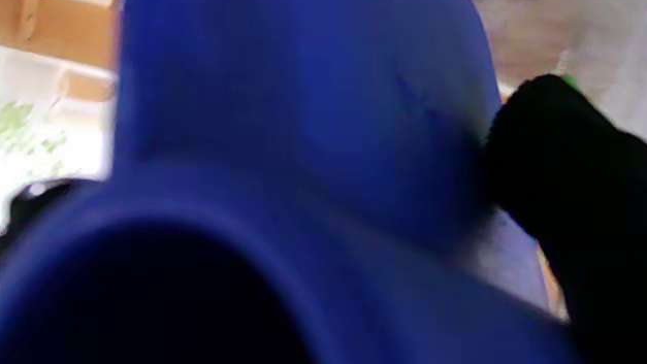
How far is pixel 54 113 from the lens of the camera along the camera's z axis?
1.347 feet

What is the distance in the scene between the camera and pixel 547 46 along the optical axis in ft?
1.790

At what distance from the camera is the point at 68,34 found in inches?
16.75

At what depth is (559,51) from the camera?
0.552m

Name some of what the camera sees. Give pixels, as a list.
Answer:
- scraper (288, 81)
